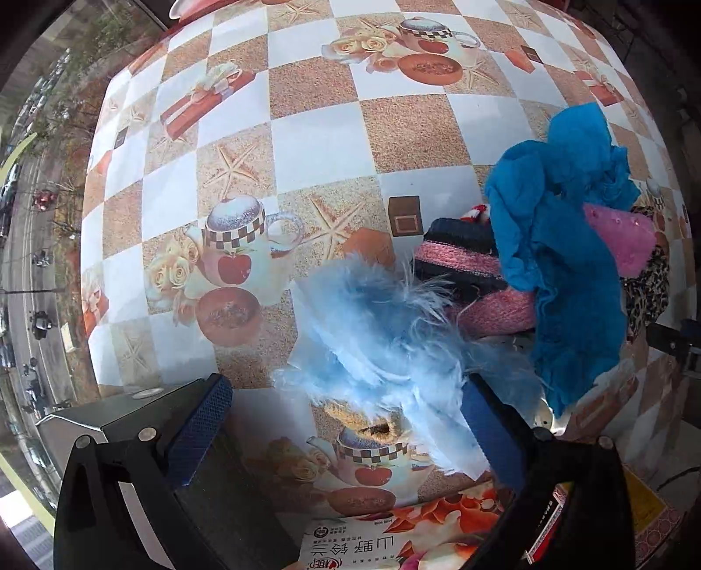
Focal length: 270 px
**What is the distance between the camera and point <431, 153>? Tell me briefly.**
In camera coordinates, point <431, 153> has a depth of 14.9 cm.

**depth from camera for point <384, 156>
Tell me briefly.**
Point <384, 156> has a depth from the camera of 15.3 cm.

**How far back from the lens is point <469, 318>? Tell me briefly.**
The z-distance from the camera to point <469, 318> is 12.5 cm.

**camera to point <241, 462> distance pls
Tell me briefly.**
Point <241, 462> appears at a camera distance of 17.6 cm.

**Of point <283, 477> and point <360, 384>, which has the smaller depth? Tell me briefly.**
Between point <283, 477> and point <360, 384>, the one more in the foreground is point <360, 384>.

